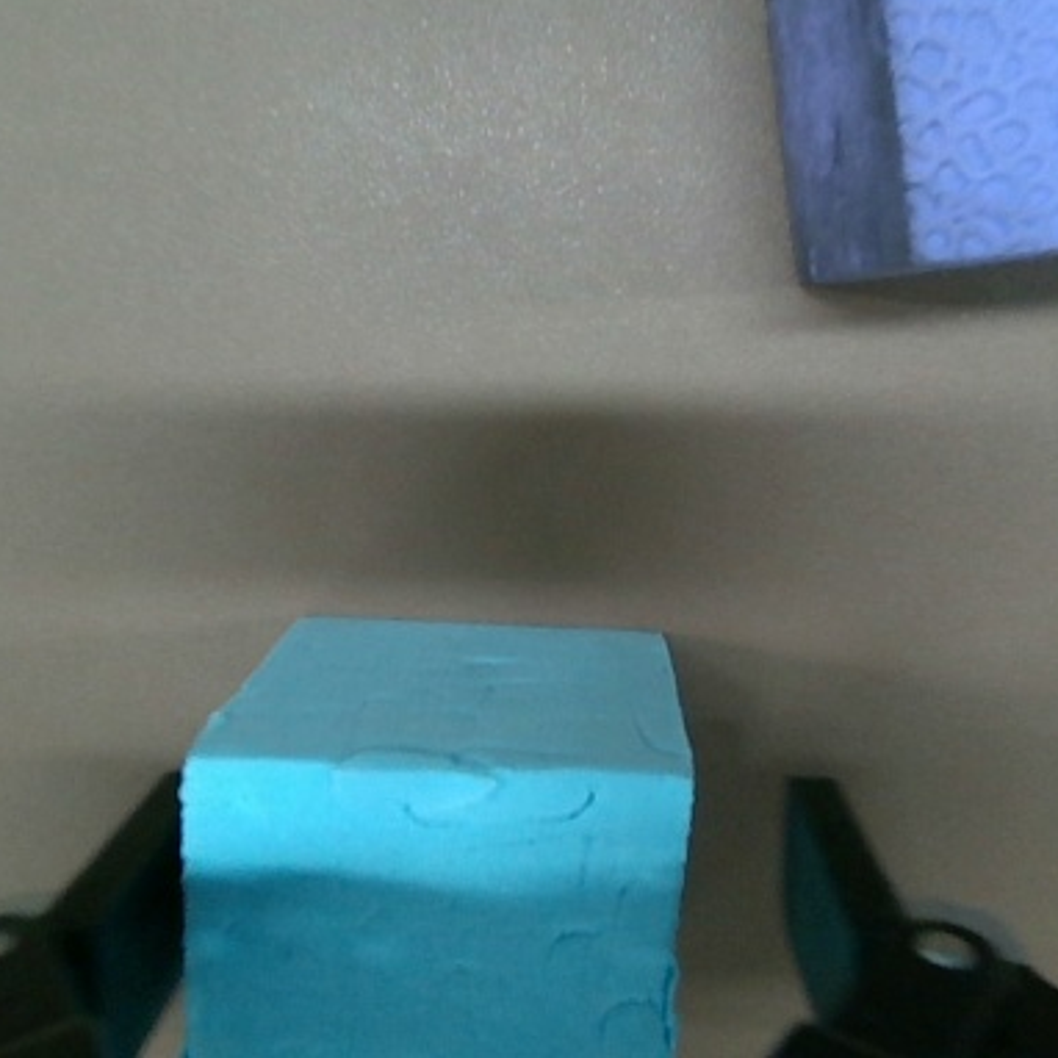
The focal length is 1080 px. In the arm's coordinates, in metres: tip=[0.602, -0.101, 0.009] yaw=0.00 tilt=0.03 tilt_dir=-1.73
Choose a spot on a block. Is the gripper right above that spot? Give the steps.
Block: pixel (436, 815)
Going straight down, the gripper lands at: (503, 810)
Offset right in the picture ~ -0.004 m
Offset up in the picture ~ 0.019 m
Picture right, in the arm's axes = (cos(yaw), sin(yaw)) = (cos(0.00), sin(0.00)) = (1.000, 0.000)
Picture up, in the arm's axes = (-sin(yaw), cos(yaw)) = (0.000, 1.000)
Move = offset right * picture right + offset up * picture up = -0.004 * (1.000, 0.000) + 0.019 * (0.000, 1.000) = (-0.004, 0.019) m
Goal = tip + move = (0.602, -0.101) + (-0.004, 0.019) = (0.598, -0.082) m
Length of the move = sqrt((-0.004)**2 + 0.019**2) = 0.019 m
Lined up (within 0.02 m)? 0.019 < 0.02, so yes
